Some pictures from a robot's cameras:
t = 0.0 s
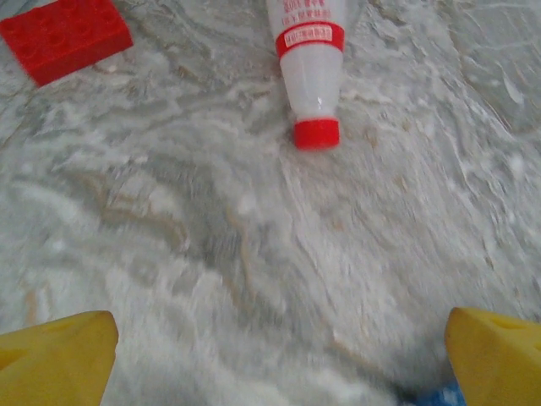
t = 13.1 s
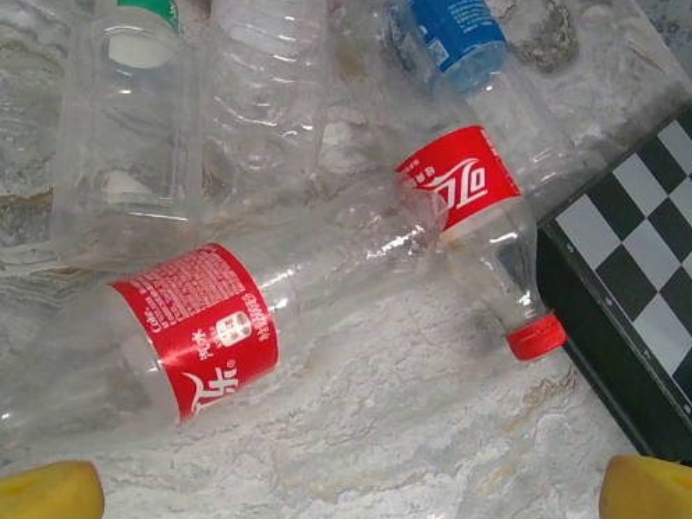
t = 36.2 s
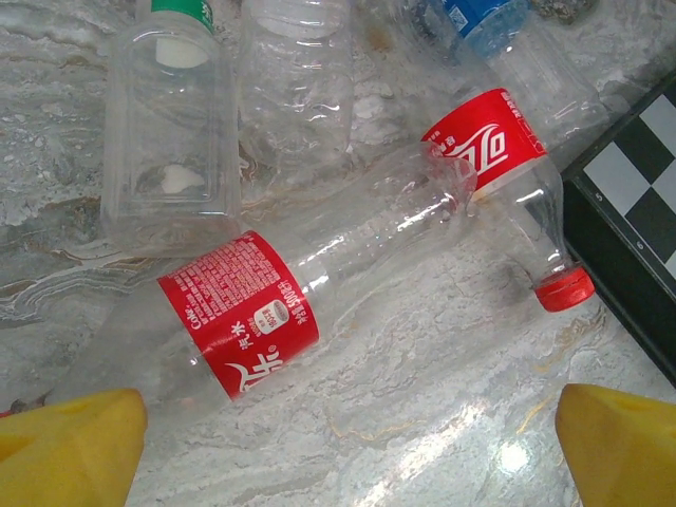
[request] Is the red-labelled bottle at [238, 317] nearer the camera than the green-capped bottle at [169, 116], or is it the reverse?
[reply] The red-labelled bottle at [238, 317] and the green-capped bottle at [169, 116] differ in depth, and the closer of them is the red-labelled bottle.
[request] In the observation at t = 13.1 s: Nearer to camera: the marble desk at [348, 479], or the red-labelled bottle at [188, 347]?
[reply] Comparing the marble desk at [348, 479] with the red-labelled bottle at [188, 347], the nearer to the camera is the red-labelled bottle.
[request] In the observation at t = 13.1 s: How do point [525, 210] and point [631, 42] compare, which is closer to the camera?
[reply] Depth-wise, of point [525, 210] and point [631, 42], the nearer is point [525, 210].
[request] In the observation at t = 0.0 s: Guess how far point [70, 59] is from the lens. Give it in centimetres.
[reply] Along the camera's viewing axis, point [70, 59] is 20 cm out.
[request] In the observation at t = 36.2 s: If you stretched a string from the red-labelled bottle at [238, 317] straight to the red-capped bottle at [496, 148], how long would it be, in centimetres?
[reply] A string stretched from the red-labelled bottle at [238, 317] to the red-capped bottle at [496, 148] would measure 16 cm.
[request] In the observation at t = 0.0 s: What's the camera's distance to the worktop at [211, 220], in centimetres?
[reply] The range from the camera to the worktop at [211, 220] is 21 cm.
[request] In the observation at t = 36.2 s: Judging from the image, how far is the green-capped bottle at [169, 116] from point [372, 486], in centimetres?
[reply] The green-capped bottle at [169, 116] and point [372, 486] are 21 cm apart.
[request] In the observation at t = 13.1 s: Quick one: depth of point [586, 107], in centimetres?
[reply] The distance between the lens and point [586, 107] is 47 cm.
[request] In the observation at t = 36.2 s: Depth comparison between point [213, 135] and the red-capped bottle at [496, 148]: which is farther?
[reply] Looking at point [213, 135] and the red-capped bottle at [496, 148], the one further back is the red-capped bottle at [496, 148].
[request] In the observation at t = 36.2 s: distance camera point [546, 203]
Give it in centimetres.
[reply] Point [546, 203] has a depth from the camera of 23 cm.
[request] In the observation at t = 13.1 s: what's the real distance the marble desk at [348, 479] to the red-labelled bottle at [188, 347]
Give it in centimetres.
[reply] As the crow flies, the marble desk at [348, 479] to the red-labelled bottle at [188, 347] is 12 cm.
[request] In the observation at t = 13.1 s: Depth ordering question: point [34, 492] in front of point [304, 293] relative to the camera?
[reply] Yep.
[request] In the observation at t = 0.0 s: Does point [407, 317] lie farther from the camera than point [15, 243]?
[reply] Yep.
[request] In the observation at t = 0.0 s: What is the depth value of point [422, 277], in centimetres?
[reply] Point [422, 277] has a depth from the camera of 25 cm.
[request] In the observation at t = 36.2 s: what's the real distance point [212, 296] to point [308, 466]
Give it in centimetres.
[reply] The segment joining point [212, 296] and point [308, 466] has a length of 11 cm.
